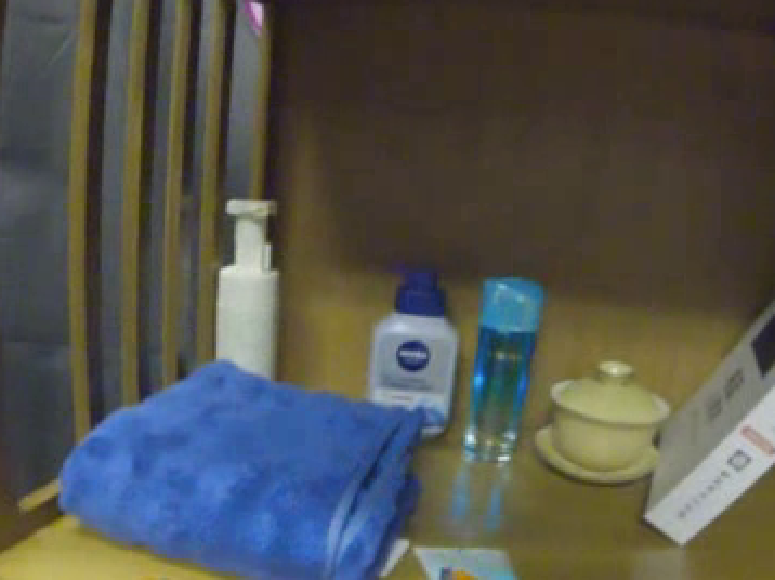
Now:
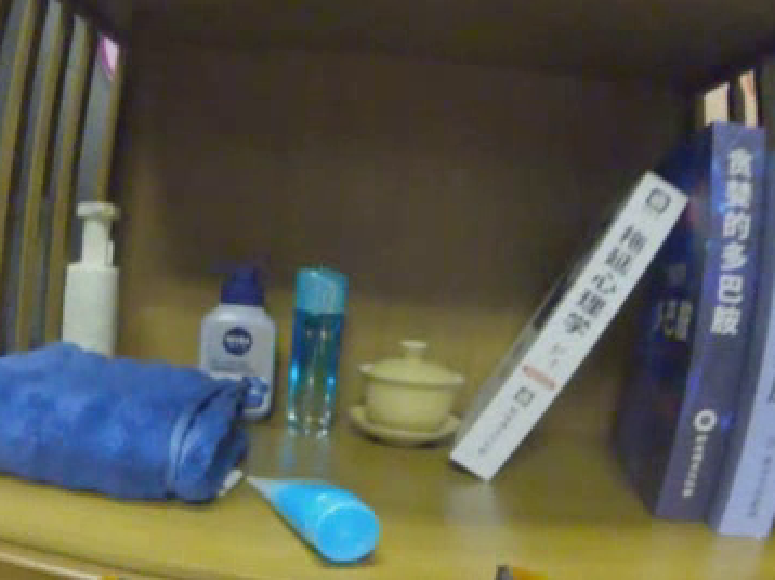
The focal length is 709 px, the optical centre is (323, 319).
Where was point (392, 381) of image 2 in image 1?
[587, 417]
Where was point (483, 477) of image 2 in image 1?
[678, 541]
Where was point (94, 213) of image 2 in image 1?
[245, 211]
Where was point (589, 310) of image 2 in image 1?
out of view
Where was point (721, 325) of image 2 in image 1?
out of view
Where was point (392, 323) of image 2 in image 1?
[591, 328]
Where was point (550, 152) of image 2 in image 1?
out of view
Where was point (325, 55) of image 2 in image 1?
[510, 9]
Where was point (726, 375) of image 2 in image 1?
out of view
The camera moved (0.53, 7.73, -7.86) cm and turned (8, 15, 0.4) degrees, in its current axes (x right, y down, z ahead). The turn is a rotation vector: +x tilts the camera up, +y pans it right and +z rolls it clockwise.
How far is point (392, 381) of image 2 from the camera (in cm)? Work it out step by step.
Match in image 1: (587, 417)
Lens distortion: too large to triangulate
Estimated depth ≈ 51.1 cm
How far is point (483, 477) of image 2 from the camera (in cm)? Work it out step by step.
Match in image 1: (678, 541)
Lens distortion: too large to triangulate
Estimated depth ≈ 44.7 cm
